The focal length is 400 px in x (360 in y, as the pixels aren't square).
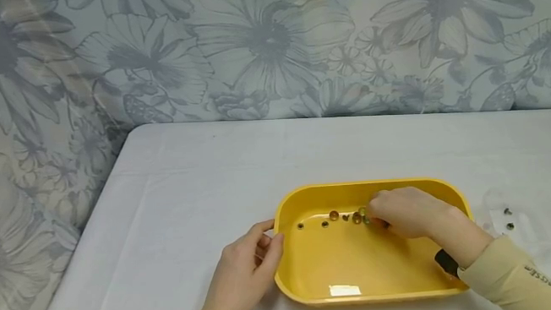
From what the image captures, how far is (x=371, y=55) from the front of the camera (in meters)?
0.594

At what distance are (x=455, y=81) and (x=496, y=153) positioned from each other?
0.144 meters

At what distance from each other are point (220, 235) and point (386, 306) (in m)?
0.245

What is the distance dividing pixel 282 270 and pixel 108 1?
17.23 inches

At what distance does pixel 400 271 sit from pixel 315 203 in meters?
0.148

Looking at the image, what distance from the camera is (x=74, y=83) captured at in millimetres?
656

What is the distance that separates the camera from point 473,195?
21.36 inches

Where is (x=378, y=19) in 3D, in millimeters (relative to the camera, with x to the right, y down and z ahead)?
(144, -214, 531)

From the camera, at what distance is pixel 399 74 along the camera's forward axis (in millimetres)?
614

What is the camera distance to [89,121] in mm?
686

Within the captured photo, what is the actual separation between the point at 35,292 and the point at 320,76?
18.59 inches

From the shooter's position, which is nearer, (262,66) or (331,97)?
(262,66)

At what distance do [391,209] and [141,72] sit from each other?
1.425 feet

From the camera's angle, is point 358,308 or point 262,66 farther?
point 262,66

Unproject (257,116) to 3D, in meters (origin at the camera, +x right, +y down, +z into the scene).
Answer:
(-0.030, -0.075, 0.703)

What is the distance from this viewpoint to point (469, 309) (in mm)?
452

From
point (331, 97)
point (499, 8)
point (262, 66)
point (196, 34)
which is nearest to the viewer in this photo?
point (499, 8)

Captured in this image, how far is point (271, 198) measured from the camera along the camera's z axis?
0.605 meters

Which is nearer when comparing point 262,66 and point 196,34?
point 196,34

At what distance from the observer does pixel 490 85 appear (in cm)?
57.3

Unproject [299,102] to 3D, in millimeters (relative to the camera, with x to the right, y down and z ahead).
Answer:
(42, -101, 681)

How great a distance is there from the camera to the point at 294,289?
507 millimetres

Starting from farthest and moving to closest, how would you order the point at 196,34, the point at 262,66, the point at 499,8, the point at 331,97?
the point at 331,97 > the point at 262,66 > the point at 196,34 > the point at 499,8
